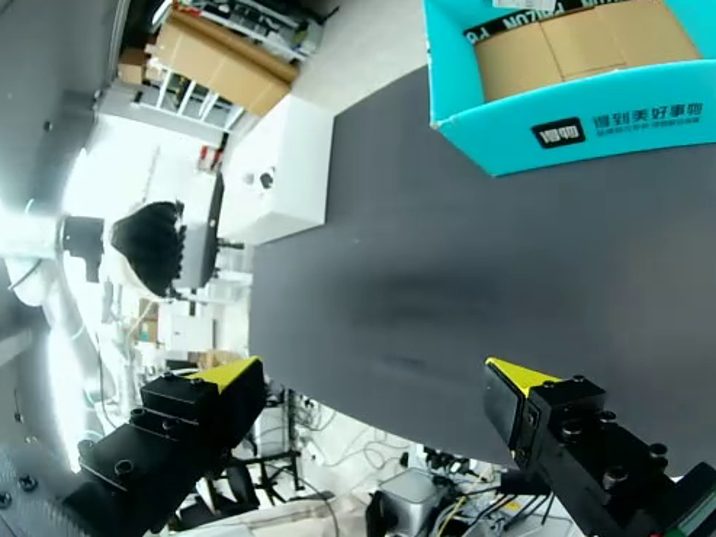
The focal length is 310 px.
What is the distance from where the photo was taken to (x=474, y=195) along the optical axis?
42.3cm

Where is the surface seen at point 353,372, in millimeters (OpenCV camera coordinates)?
(-10, 199, 568)

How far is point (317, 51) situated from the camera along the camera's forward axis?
107.77 inches

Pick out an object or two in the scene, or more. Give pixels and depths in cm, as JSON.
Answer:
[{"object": "open teal box", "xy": [606, 132], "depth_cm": 22.9}]

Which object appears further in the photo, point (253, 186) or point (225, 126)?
point (225, 126)

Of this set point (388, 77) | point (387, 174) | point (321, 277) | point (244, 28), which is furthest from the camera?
point (244, 28)

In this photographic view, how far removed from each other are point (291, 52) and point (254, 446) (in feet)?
12.440

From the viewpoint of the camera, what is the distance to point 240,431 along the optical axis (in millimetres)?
91

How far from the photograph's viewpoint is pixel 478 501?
33.67 inches

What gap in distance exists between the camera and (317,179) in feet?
2.265

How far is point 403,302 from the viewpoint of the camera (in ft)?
1.641

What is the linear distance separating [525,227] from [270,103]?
368.3cm

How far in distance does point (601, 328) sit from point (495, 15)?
1.644 feet

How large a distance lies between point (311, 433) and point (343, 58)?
3034 millimetres

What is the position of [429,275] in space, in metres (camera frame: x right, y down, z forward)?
(0.110, 0.011, 0.468)

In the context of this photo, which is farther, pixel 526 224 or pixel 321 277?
pixel 321 277

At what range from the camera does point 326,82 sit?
7.935ft

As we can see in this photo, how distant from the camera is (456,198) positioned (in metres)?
0.445
